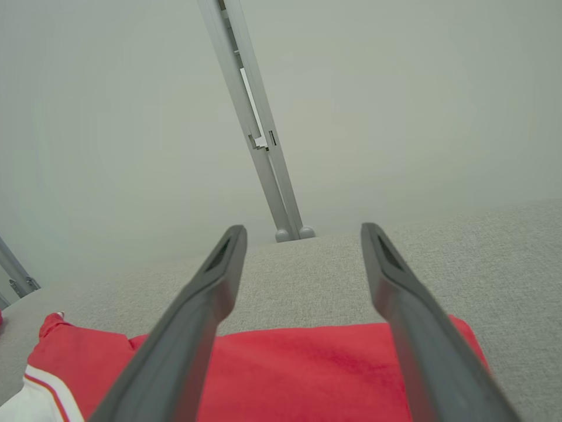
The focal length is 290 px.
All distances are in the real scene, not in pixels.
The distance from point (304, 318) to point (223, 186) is 0.54m.
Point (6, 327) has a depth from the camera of 0.49m.
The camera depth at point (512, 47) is 0.51m.
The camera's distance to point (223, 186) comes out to 0.77m.
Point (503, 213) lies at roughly 0.38m from the camera.
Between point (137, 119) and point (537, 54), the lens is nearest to point (537, 54).
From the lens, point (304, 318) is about 0.30m away.
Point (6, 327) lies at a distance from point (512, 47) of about 1.03m.
